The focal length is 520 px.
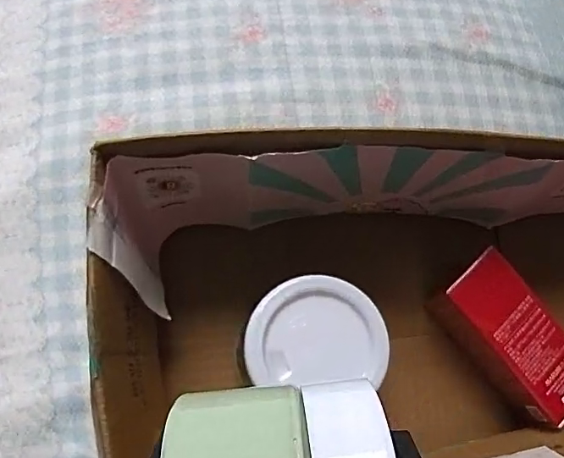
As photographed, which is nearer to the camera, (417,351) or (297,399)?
(297,399)

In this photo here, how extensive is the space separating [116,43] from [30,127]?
0.080 m

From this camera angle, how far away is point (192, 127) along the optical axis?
31.4 centimetres

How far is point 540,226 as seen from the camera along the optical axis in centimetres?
31.5

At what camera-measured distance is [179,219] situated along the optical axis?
27.7cm

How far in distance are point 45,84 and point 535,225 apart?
13.25 inches

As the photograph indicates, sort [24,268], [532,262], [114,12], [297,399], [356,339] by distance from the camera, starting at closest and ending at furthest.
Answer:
1. [297,399]
2. [356,339]
3. [24,268]
4. [532,262]
5. [114,12]

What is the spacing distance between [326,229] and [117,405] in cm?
15.9

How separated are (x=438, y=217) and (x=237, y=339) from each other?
0.139 m

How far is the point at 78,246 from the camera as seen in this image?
0.947 ft

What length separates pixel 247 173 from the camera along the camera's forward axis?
229 millimetres

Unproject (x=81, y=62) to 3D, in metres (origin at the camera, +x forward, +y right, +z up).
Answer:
(0.321, -0.133, 0.116)

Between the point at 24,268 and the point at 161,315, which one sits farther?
the point at 24,268

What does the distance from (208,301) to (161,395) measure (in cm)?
5.8

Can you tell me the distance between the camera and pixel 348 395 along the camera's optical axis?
96mm

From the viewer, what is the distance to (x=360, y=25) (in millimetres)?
343

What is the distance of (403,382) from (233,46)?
23.6 centimetres

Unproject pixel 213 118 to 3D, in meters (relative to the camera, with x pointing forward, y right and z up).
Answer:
(0.316, -0.042, 0.069)

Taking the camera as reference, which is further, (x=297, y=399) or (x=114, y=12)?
(x=114, y=12)

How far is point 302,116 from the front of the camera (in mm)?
322

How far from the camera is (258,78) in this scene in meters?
0.326

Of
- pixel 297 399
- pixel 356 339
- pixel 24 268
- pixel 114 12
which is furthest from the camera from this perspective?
pixel 114 12

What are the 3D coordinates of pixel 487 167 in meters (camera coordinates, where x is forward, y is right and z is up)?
(0.242, 0.100, 0.033)
